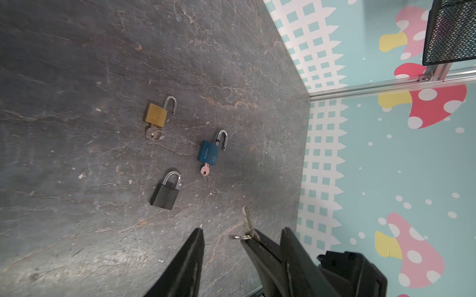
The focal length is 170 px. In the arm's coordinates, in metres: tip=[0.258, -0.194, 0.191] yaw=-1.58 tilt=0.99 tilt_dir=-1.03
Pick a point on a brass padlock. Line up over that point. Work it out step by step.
Brass padlock: at (155, 115)
Going straight down, the gripper lands at: (120, 187)
Gap right in the picture ≈ 0.037 m
Gap up in the picture ≈ 0.085 m
Picture right, in the arm's axes = (cos(yaw), sin(yaw)) = (cos(-1.58), sin(-1.58)) = (-0.009, -1.000)
Picture up, in the arm's axes = (-sin(yaw), cos(yaw)) = (1.000, -0.009)
Move = gap right × picture right + gap up × picture up = 0.037 × (-0.009, -1.000) + 0.085 × (1.000, -0.009) = (0.085, -0.038) m
Target = tip + move = (0.258, -0.194) + (0.085, -0.038) = (0.343, -0.232) m
Length of the move = √(0.085² + (-0.038)²) = 0.093 m
Lined up before the move (within 0.02 m)? 0.093 ≥ 0.02, so no
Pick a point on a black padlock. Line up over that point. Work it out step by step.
Black padlock: at (166, 193)
Going straight down, the gripper lands at: (120, 187)
Gap right in the picture ≈ 0.050 m
Gap up in the picture ≈ -0.016 m
Picture right, in the arm's axes = (cos(yaw), sin(yaw)) = (cos(-1.58), sin(-1.58)) = (-0.009, -1.000)
Picture up, in the arm's axes = (-sin(yaw), cos(yaw)) = (1.000, -0.009)
Move = gap right × picture right + gap up × picture up = 0.050 × (-0.009, -1.000) + (-0.016) × (1.000, -0.009) = (-0.016, -0.050) m
Target = tip + move = (0.258, -0.194) + (-0.016, -0.050) = (0.242, -0.244) m
Length of the move = √((-0.016)² + (-0.050)²) = 0.052 m
Lined up before the move (within 0.02 m)? 0.052 ≥ 0.02, so no
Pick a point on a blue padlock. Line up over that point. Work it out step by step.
Blue padlock: at (209, 154)
Going straight down, the gripper lands at: (120, 187)
Gap right in the picture ≈ 0.129 m
Gap up in the picture ≈ 0.032 m
Picture right, in the arm's axes = (cos(yaw), sin(yaw)) = (cos(-1.58), sin(-1.58)) = (-0.009, -1.000)
Picture up, in the arm's axes = (-sin(yaw), cos(yaw)) = (1.000, -0.009)
Move = gap right × picture right + gap up × picture up = 0.129 × (-0.009, -1.000) + 0.032 × (1.000, -0.009) = (0.031, -0.129) m
Target = tip + move = (0.258, -0.194) + (0.031, -0.129) = (0.289, -0.323) m
Length of the move = √(0.031² + (-0.129)²) = 0.133 m
Lined up before the move (within 0.02 m)? 0.133 ≥ 0.02, so no
